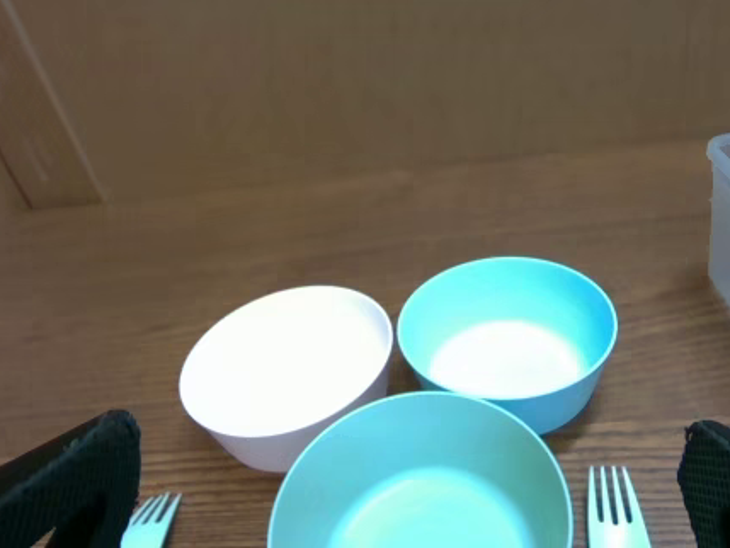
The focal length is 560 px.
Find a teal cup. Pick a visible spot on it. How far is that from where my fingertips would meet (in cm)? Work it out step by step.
Where the fingertips would meet: pixel (409, 439), depth: about 9.5 cm
Teal cup: pixel (426, 472), depth: about 27.3 cm
Ahead = object depth - fingertip depth = 27.3 - 9.5 = 17.8 cm
Right of the fingertips: about 0.6 cm
Down from the fingertips: about 7.9 cm
Straight-line distance = sqrt(ahead^2 + right^2 + down^2) = sqrt(17.8^2 + 0.6^2 + 7.9^2) = 19.5 cm
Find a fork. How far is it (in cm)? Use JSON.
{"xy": [150, 521], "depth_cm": 27.1}
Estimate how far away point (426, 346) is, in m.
0.343
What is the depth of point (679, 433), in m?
0.282
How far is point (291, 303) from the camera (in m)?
0.370
